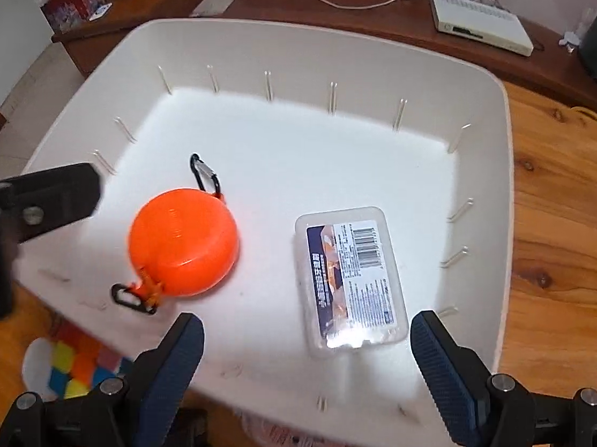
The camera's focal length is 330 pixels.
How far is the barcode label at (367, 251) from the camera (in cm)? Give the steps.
Physical size ~ 2.4 cm
Edges: (363, 228), (370, 267)
Size in pixels = sqrt((370 - 363)**2 + (267 - 228)**2) = 40 px
Depth = focal length * physical size / size in pixels = 330 * 2.4 / 40 = 19.8 cm
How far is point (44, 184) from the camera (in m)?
0.075
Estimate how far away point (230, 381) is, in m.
0.167
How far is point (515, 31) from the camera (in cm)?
75.2
